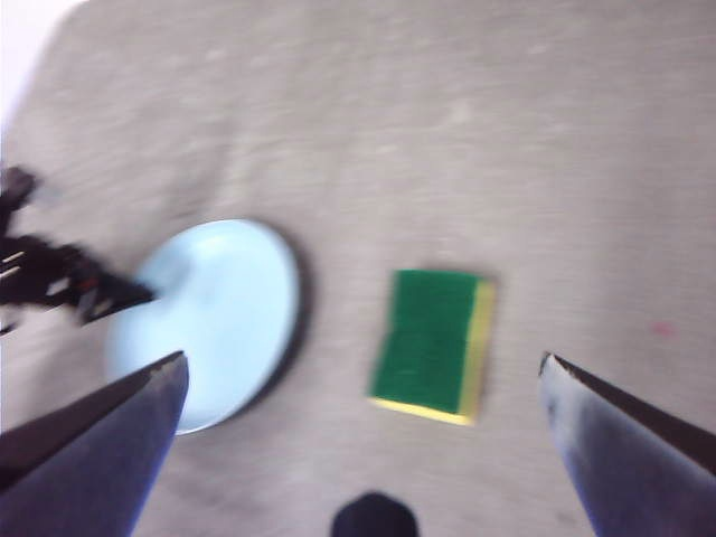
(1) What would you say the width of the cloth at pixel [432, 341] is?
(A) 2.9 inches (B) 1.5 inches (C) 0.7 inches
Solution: A
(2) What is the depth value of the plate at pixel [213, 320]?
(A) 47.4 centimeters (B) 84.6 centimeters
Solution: A
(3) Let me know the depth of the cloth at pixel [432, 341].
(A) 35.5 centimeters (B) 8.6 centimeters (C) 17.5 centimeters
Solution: A
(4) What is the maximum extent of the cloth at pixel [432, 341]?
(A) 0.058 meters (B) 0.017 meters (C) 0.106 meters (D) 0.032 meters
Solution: C
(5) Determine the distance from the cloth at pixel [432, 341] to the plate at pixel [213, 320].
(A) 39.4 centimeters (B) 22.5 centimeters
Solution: B
